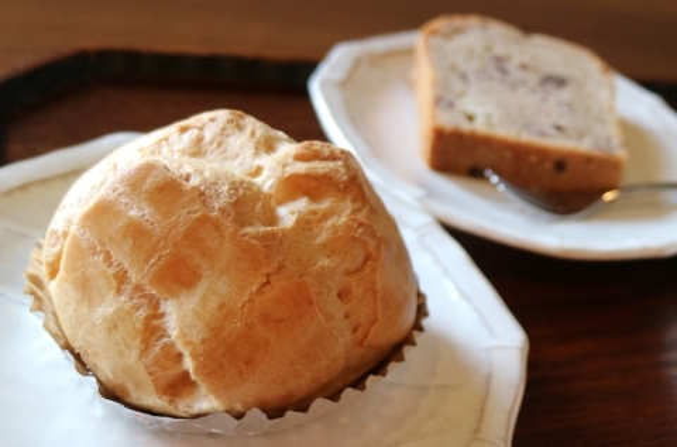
How much jaw opening does the golden brown crust at pixel (227, 268) require in centimetres? Reply in plain English. The golden brown crust at pixel (227, 268): about 7.7 cm.
Seen from the camera, which is farther off, the slice of nut bread or the golden brown crust at pixel (227, 268)? Reply in plain English. The slice of nut bread lies farther out.
Quick check: how far is the golden brown crust at pixel (227, 268) from the slice of nut bread at pixel (516, 106) in centimetres? Reply in plain English. Around 17.5 cm, point to point.
